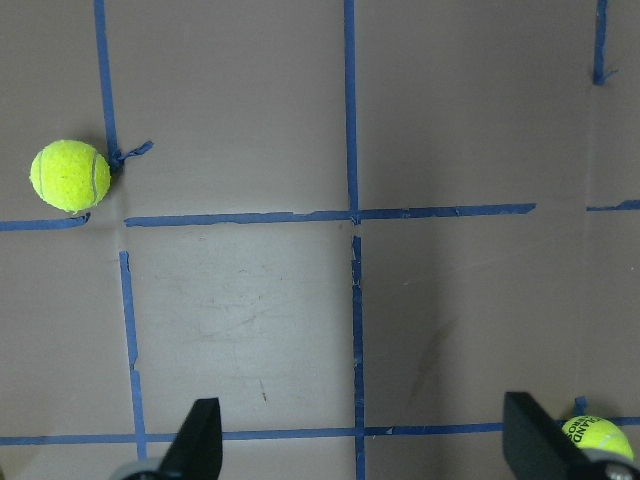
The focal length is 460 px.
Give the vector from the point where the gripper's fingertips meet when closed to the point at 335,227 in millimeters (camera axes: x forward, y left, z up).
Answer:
(313, 0, 70)

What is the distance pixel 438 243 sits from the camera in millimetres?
477

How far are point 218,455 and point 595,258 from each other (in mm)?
463

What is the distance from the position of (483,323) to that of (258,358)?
24.2 centimetres

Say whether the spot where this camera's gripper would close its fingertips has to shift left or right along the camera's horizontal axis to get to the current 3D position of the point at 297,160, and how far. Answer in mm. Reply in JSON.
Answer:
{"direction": "left", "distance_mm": 39}

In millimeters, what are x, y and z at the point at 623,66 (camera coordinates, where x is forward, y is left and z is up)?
(451, -293, 170)

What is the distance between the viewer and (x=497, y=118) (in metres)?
0.458

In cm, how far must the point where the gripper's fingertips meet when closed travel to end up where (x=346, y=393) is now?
35.7

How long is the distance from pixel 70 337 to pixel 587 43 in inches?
23.78

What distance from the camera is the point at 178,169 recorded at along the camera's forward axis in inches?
18.29

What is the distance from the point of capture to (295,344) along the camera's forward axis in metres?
0.492

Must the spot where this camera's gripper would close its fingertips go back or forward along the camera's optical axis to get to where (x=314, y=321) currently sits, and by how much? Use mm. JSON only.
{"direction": "forward", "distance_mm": 328}

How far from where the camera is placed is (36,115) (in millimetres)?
456

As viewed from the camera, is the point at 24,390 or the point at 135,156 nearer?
the point at 135,156

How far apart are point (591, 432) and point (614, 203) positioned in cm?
23.1

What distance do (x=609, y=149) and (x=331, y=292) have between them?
315 mm

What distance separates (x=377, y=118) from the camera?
458 millimetres

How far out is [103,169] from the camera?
0.431 metres

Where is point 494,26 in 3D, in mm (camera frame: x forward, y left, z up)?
(445, -164, 205)

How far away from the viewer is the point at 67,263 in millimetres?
478

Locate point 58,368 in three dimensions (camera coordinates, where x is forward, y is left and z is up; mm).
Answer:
(495, 286, -139)

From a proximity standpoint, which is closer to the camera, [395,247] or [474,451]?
[395,247]

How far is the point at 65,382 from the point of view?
497 mm

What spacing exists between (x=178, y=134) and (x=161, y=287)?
0.519 ft

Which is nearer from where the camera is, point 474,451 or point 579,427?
point 579,427
